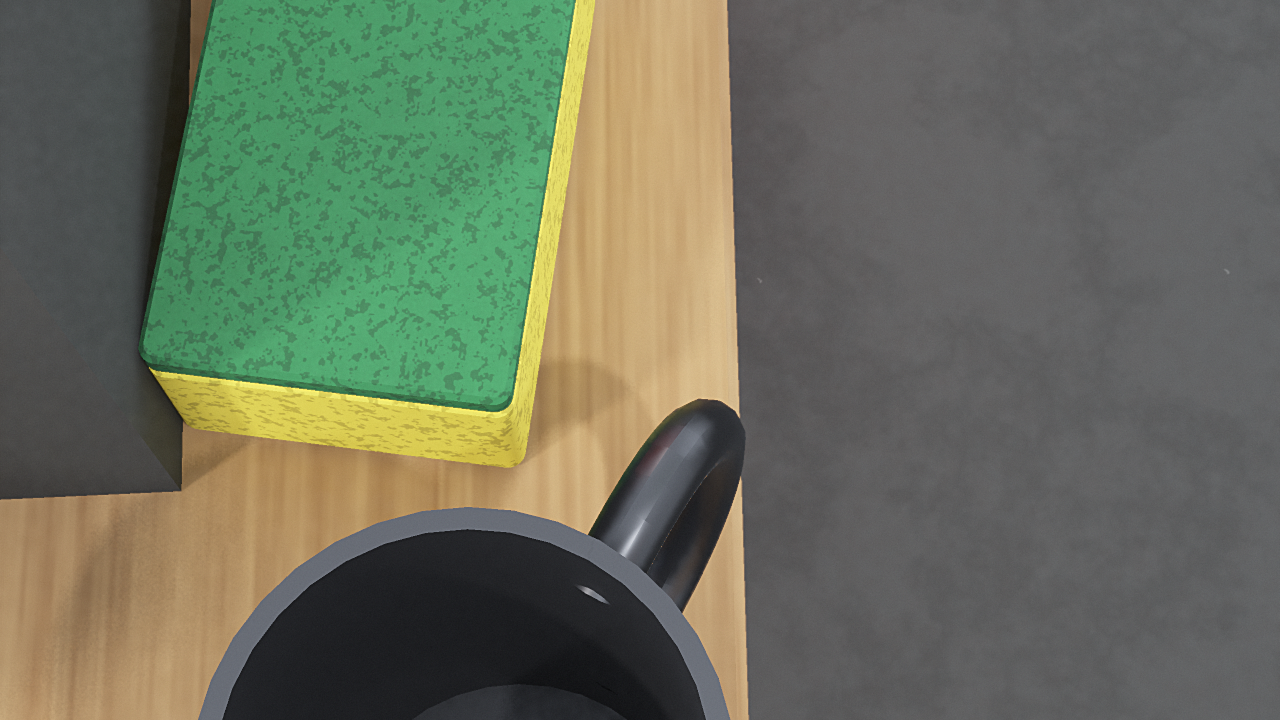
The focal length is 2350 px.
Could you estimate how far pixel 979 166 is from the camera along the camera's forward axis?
51.03 inches

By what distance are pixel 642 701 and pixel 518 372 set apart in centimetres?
6.0

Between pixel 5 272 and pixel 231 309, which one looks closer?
pixel 5 272

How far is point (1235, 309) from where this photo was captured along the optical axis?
1.267 m

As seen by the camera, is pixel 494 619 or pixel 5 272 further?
pixel 494 619

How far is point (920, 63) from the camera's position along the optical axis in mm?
1317

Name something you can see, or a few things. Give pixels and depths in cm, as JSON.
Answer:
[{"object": "mug", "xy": [505, 606], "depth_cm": 34.9}]

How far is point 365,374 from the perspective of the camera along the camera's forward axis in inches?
15.27

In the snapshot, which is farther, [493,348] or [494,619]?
[493,348]

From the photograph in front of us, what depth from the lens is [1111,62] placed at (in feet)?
4.315

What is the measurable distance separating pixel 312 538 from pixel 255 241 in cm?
5.8

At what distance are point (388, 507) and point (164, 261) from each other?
62 millimetres

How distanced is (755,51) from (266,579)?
0.937 m

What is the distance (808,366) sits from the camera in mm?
1260

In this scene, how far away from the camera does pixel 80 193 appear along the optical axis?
35.6 cm

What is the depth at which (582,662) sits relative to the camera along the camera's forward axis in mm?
377

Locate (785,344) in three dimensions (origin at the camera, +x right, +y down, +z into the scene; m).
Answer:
(0.078, -0.008, 1.265)

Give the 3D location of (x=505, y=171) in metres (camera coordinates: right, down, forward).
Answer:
(-0.023, -0.032, 0.399)
